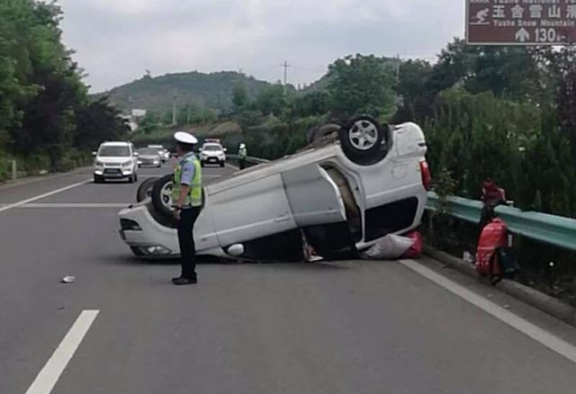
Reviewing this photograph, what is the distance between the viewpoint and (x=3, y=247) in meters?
17.2

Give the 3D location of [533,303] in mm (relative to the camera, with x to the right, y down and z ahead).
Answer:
(2515, 1094, 11281)

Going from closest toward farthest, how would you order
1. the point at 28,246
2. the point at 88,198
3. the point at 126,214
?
1. the point at 126,214
2. the point at 28,246
3. the point at 88,198

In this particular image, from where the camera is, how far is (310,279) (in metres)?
13.5

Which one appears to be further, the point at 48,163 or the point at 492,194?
the point at 48,163

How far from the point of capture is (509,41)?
2205 centimetres

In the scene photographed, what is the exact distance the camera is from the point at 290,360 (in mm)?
8633

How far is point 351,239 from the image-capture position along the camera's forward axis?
48.1 feet

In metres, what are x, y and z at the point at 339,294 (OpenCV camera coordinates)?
(0.57, 1.08, 12.20)

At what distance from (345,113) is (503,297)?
40.9 meters

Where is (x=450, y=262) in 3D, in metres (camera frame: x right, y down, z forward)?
(2.20, 0.88, 14.91)

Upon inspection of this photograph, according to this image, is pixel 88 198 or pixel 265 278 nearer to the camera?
pixel 265 278

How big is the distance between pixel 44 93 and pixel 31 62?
228 cm

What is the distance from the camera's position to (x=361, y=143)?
15008mm

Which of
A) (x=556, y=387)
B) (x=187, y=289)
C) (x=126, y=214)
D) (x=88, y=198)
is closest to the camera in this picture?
(x=556, y=387)

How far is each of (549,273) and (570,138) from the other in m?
2.07

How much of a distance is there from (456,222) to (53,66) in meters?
48.9

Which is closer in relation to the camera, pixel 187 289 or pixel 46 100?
pixel 187 289

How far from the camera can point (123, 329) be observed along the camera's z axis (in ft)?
32.7

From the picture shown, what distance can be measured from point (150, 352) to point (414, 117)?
20260 mm

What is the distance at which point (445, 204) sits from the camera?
1608 cm

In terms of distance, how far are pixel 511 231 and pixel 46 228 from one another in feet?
35.6

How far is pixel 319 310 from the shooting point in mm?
11086
